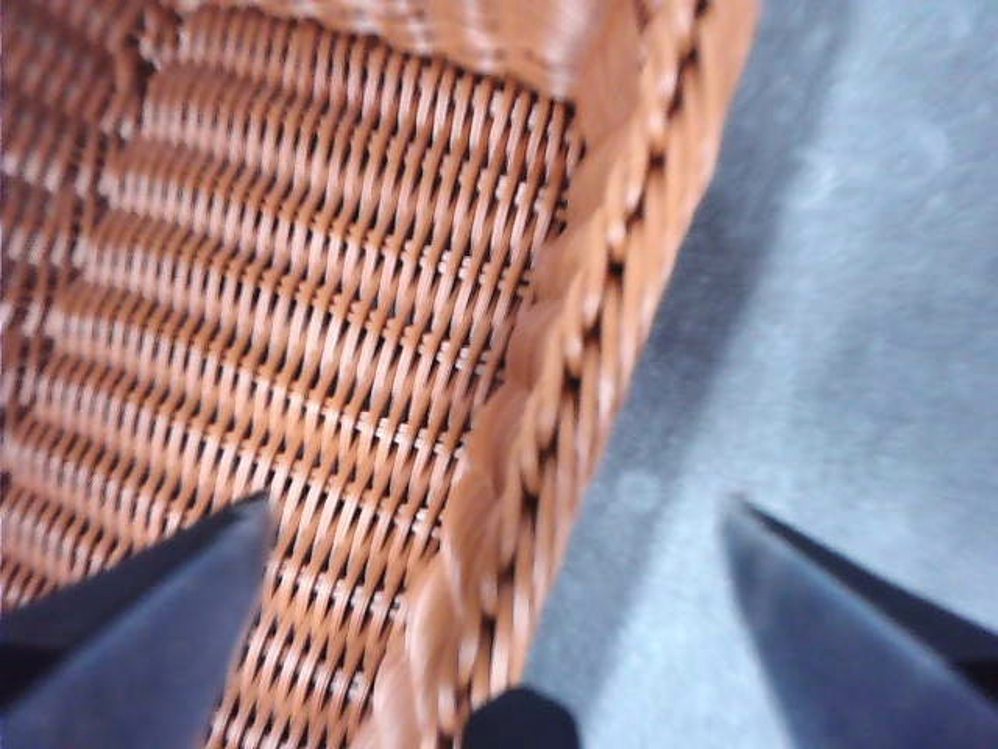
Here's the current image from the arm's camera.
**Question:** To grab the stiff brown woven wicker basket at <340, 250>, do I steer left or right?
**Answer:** left

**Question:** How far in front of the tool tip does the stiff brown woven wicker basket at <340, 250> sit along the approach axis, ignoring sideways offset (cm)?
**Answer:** 6.9

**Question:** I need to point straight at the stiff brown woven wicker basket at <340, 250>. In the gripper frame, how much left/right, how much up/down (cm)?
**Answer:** 4.5 left, 3.5 up

